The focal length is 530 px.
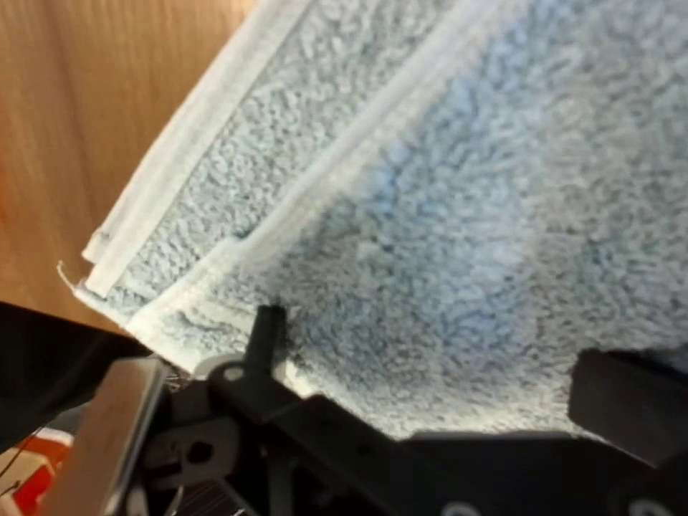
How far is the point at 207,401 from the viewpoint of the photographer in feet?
0.36

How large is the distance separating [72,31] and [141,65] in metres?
0.02

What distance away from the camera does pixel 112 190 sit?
0.16 m

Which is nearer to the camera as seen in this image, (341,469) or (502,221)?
(341,469)

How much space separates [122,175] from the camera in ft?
0.51

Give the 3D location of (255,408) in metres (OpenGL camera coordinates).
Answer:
(-0.017, -0.028, -0.099)

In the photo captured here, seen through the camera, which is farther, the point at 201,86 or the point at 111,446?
the point at 201,86

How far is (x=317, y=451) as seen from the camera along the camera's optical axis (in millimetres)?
83

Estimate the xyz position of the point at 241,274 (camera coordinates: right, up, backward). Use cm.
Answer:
(-2.9, -0.5, -14.8)

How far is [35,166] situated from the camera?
0.533 ft

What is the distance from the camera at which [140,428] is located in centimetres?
9.5

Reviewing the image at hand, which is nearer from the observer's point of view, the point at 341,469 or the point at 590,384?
the point at 341,469

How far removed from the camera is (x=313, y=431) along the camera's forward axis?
3.46 inches

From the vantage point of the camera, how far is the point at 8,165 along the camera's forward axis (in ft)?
0.54

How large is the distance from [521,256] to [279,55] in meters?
0.07

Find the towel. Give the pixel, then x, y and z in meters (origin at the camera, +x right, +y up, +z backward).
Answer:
(459,180), at (0.025, 0.017, -0.116)

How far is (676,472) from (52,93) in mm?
163
